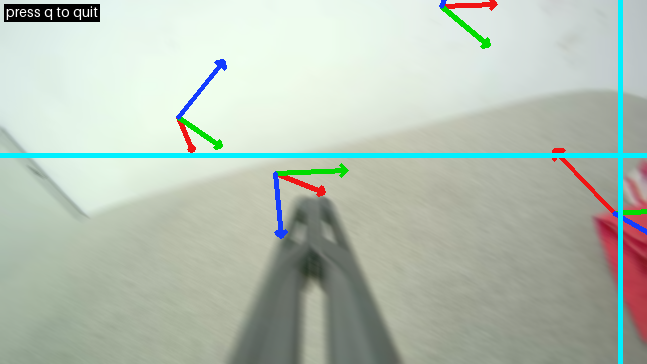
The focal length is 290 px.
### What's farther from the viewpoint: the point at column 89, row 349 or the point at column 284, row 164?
The point at column 284, row 164

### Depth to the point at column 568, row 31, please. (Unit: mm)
530mm

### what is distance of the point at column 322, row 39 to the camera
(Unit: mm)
579mm

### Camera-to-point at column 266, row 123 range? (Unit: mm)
688mm

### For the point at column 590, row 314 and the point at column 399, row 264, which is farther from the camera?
The point at column 399, row 264

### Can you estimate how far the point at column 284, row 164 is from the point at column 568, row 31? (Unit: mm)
573mm

